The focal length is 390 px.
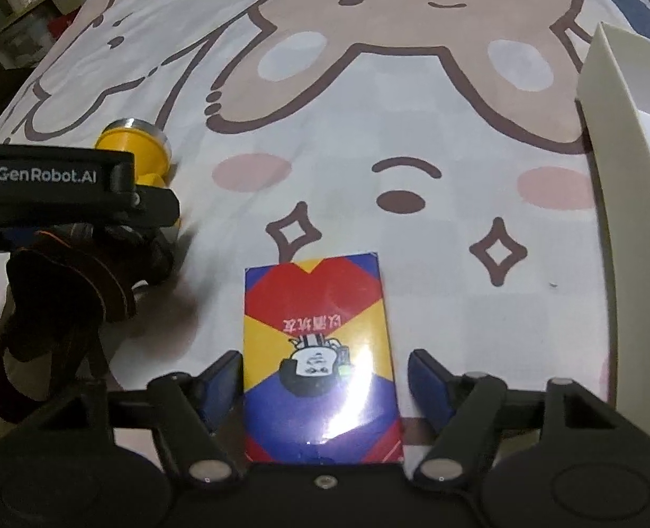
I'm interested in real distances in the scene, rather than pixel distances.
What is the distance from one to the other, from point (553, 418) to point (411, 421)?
2.85 inches

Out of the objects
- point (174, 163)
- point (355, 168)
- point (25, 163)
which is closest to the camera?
point (25, 163)

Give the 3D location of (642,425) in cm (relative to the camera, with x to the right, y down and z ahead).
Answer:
(10.4, 5.4, 9.0)

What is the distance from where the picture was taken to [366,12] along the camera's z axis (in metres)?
0.284

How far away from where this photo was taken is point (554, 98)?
0.203 metres

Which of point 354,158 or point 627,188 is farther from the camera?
point 354,158

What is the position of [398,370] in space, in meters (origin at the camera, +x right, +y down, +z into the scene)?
(0.029, 0.043, 0.151)

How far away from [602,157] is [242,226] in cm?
18.9

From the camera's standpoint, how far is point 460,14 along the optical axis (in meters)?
0.265

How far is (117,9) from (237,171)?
0.428 meters

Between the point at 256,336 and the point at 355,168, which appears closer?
the point at 256,336

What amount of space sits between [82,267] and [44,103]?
34.5cm

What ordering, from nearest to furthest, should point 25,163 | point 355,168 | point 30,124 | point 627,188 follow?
point 25,163
point 627,188
point 355,168
point 30,124

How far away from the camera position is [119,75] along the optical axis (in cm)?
32.0

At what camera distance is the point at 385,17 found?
277 millimetres

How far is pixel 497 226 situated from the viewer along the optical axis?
17.6 centimetres

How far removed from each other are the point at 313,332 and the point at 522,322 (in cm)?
8.9

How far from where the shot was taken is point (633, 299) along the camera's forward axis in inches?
4.49

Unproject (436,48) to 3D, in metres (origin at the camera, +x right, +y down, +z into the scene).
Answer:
(0.081, -0.156, 0.247)

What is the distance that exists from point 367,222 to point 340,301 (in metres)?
0.062

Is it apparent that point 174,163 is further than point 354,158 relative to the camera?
Yes

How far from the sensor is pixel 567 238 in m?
0.163

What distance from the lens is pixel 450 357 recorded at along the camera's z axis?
5.94 inches
